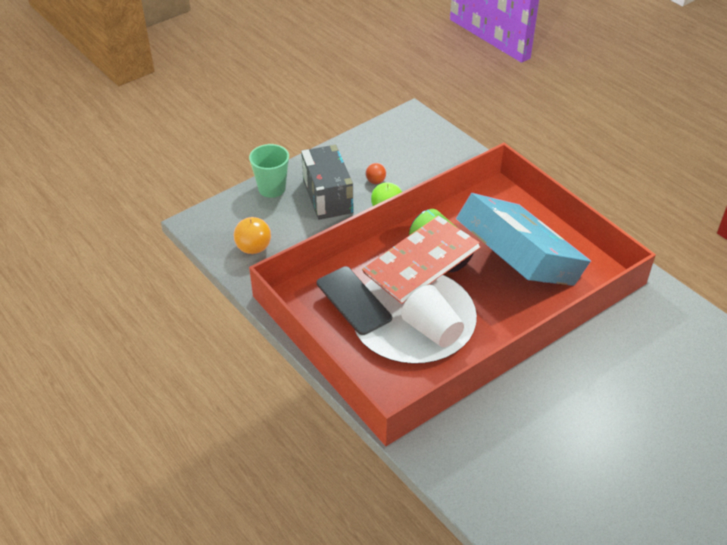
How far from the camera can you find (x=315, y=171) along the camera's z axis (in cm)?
182.3

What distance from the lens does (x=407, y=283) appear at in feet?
5.28

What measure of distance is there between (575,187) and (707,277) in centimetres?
50.2

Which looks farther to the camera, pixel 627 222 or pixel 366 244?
pixel 627 222

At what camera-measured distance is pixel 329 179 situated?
180.7 centimetres

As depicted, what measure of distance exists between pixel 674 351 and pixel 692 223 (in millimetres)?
1328

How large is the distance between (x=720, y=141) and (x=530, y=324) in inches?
70.12

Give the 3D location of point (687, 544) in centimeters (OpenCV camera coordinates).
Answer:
(46.9, 39.4, 135.5)

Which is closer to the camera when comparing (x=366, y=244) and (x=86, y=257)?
(x=366, y=244)

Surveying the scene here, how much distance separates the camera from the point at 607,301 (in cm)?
166.0

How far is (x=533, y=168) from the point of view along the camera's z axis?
6.038 feet

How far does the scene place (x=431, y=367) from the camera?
157.9 cm

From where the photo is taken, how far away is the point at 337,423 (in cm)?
231.3

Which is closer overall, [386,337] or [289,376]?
[386,337]

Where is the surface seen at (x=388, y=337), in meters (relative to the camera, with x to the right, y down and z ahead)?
(0.044, 0.112, 1.621)

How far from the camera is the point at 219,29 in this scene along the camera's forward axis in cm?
358.6

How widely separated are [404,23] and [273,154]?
1.91 m
